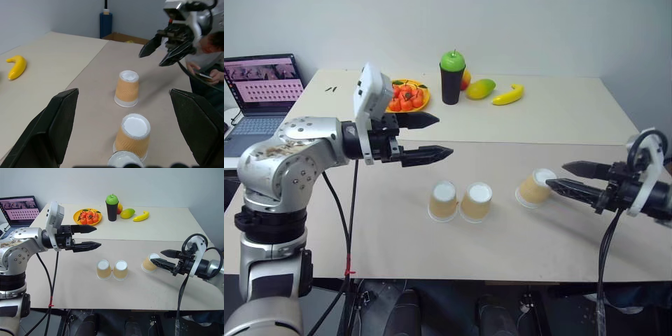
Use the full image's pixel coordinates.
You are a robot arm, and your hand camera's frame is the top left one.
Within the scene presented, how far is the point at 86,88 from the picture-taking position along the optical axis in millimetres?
440

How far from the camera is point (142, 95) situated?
1.376 feet

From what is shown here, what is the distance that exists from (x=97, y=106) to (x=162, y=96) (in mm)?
196

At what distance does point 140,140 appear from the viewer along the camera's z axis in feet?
0.743

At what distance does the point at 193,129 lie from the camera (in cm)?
7.5

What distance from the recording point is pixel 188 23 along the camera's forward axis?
0.268m

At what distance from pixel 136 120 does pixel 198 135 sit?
0.180 meters

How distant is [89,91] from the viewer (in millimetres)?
427

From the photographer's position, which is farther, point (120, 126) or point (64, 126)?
point (120, 126)

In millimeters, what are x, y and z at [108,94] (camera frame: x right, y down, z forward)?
(-9, 31, 417)

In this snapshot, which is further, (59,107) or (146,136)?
(146,136)

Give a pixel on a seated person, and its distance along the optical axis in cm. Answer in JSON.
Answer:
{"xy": [210, 59], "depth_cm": 91.5}

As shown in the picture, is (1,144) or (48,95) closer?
(1,144)

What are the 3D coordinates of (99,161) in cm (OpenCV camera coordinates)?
(-2.3, 15.0, 26.5)

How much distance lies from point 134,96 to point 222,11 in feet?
0.850

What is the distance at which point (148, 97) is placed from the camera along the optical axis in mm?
412

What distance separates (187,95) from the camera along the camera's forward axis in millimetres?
81
